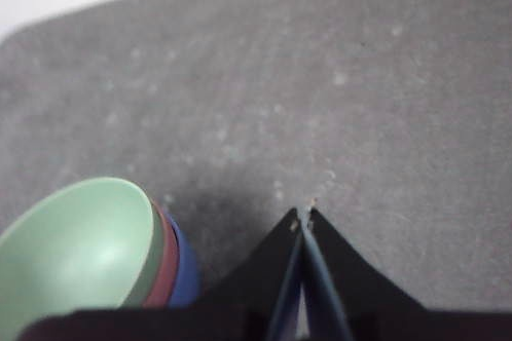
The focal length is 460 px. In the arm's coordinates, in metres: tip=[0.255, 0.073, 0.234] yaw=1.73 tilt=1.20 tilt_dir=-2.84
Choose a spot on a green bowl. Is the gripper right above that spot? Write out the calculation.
Green bowl: pixel (65, 266)
Where the gripper would land: below the picture
Error right in the picture: about -0.268 m
Error up in the picture: about 0.123 m
Picture right, in the arm's axes = (cos(yaw), sin(yaw)) = (cos(1.73), sin(1.73)) = (-0.159, 0.987)
Picture up, in the arm's axes = (-sin(yaw), cos(yaw)) = (-0.987, -0.159)
Move = error right * picture right + error up * picture up = -0.268 * (-0.159, 0.987) + 0.123 * (-0.987, -0.159) = (-0.079, -0.284) m
Goal = tip + move = (0.255, 0.073) + (-0.079, -0.284) = (0.176, -0.211) m
Distance to move = sqrt((-0.079)^2 + (-0.284)^2) = 0.295 m
Lined up (within 0.02 m)? 0.295 >= 0.02, so no
